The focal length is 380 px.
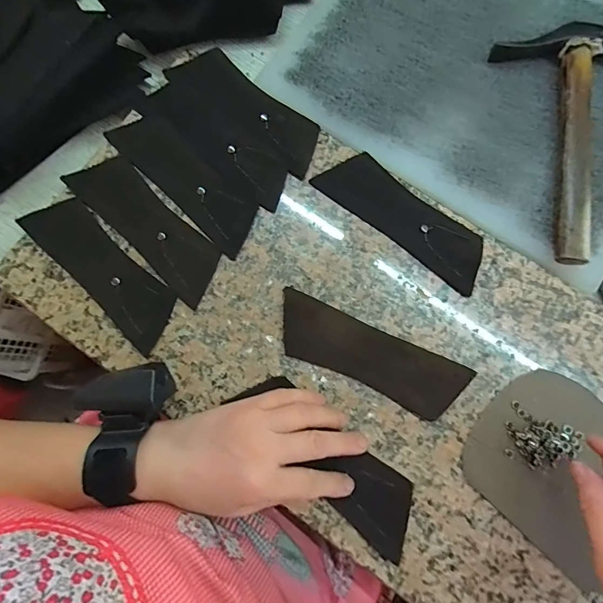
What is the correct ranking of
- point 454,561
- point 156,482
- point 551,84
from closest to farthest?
1. point 156,482
2. point 454,561
3. point 551,84

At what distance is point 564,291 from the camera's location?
0.34 metres

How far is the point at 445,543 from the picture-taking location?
319 mm

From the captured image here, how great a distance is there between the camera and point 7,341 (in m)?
0.73

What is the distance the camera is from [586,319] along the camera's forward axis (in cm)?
34.0

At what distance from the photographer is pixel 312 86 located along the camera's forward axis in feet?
1.18

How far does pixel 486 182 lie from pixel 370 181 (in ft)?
0.35

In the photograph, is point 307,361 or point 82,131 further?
point 82,131

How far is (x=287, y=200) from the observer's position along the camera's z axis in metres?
0.35

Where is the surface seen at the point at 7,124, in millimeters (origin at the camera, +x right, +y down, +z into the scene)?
(-257, -155, 322)

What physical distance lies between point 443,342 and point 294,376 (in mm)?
132

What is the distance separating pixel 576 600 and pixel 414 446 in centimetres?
16.1

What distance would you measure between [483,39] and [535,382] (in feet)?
1.10

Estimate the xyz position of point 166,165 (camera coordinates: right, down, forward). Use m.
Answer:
(-0.125, -0.127, 0.347)

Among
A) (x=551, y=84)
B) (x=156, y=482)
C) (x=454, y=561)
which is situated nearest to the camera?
(x=156, y=482)

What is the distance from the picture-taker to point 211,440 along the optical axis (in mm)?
290

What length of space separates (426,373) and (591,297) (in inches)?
6.53

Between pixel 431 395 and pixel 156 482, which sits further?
pixel 431 395

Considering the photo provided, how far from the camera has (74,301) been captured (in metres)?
0.34

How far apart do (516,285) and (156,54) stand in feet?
1.42

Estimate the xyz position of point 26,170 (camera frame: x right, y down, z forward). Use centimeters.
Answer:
(-27.2, -13.0, 36.9)

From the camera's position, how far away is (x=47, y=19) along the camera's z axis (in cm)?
35.9

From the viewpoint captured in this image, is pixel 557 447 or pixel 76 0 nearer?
pixel 557 447
